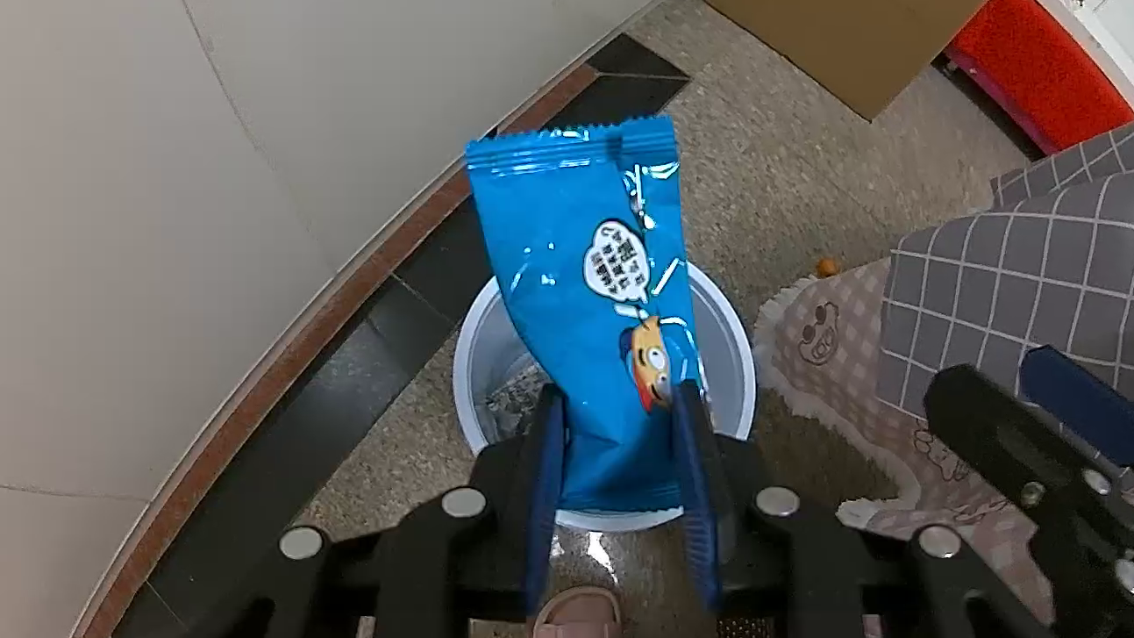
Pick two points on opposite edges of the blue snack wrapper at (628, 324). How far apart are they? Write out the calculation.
Actual size ≈ 4.2 cm
Opposite edges: (521, 338), (694, 317)
Size in pixels = √((694 − 521)² + (338 − 317)²) = 174 px
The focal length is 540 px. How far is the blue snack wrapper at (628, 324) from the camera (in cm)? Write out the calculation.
Depth = focal length × actual size ÷ size in pixels = 540 × 4.2 ÷ 174 = 13.0 cm
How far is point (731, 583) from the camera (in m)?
0.065
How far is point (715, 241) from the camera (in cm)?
78.9
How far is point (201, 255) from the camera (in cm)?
33.7
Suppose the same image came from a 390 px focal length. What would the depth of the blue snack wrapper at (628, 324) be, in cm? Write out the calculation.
Depth = focal length × actual size ÷ size in pixels = 390 × 4.2 ÷ 174 = 9.4 cm
